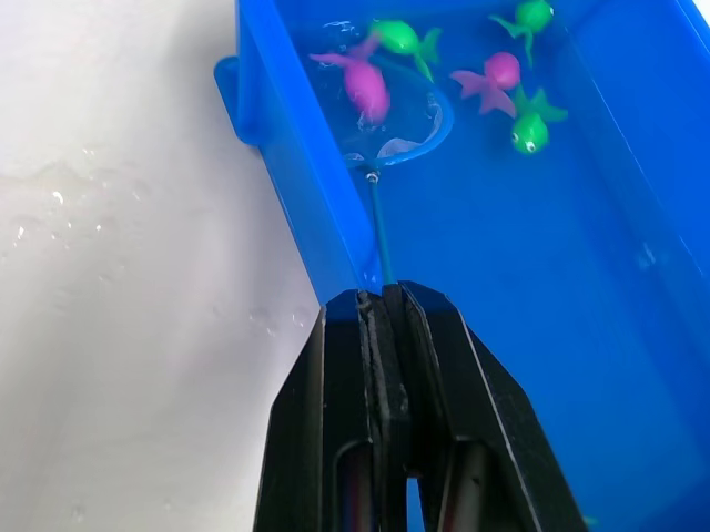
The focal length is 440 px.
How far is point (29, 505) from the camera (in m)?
0.14
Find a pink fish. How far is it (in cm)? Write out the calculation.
Location: (501, 69)
Edges: (453, 79), (516, 86)
Size in pixels = sqrt((516 - 453)**2 + (86 - 79)**2) = 63 px
Physical size ~ 3.1 cm
Distance from the camera = focal length * physical size / size in pixels = 440 * 3.1 / 63 = 21.7 cm
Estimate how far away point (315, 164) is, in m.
0.12
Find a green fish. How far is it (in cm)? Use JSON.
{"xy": [397, 38], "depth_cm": 19.7}
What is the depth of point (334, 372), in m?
0.06
